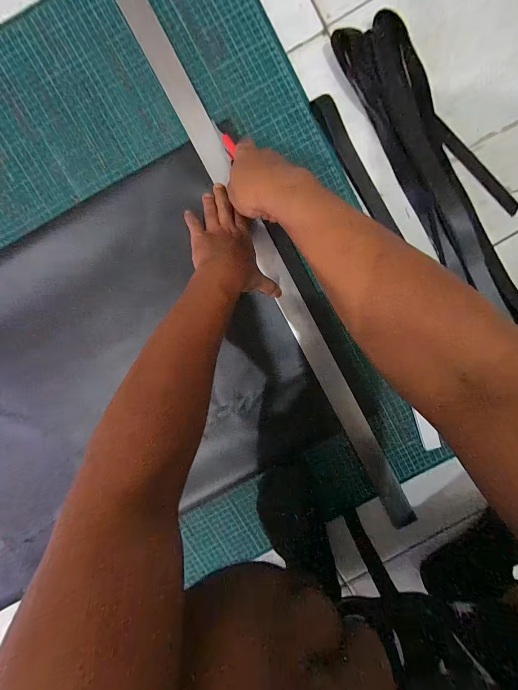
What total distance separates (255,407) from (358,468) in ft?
0.641

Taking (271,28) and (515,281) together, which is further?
(515,281)

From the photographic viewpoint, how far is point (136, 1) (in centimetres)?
33.7

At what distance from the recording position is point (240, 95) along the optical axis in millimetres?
367

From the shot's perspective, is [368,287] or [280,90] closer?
[368,287]

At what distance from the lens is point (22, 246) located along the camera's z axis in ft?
1.318

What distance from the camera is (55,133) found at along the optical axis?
37.5 centimetres

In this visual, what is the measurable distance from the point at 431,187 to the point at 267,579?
552 mm

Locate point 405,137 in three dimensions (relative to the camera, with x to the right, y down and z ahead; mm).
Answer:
(213, -303, 372)

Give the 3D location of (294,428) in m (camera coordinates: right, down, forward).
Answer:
(0.060, 0.133, 0.473)

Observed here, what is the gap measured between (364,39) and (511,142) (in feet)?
0.864

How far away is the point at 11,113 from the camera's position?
0.370m

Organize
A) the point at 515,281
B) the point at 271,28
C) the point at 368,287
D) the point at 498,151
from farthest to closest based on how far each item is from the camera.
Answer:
1. the point at 515,281
2. the point at 498,151
3. the point at 271,28
4. the point at 368,287

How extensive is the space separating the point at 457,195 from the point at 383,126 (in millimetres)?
147

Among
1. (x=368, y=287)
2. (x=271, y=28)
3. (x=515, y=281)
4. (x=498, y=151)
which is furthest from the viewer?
(x=515, y=281)

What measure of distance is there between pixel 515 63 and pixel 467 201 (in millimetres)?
218

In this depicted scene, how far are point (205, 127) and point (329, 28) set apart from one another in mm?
225

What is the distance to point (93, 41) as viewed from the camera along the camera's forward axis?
350 mm

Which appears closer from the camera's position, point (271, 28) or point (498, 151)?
point (271, 28)

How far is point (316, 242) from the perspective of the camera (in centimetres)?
22.4

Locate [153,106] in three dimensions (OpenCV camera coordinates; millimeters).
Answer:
(-152, -348, 368)

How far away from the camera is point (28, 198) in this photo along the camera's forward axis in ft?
1.294

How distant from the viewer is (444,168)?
37.5 centimetres
